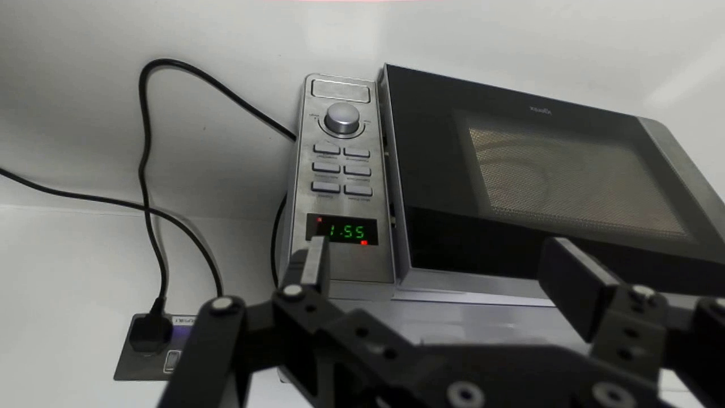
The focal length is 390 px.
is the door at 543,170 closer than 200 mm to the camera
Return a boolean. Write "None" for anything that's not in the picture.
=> False
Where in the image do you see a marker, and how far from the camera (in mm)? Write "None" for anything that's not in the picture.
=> None
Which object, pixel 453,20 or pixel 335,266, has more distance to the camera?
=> Pixel 453,20.
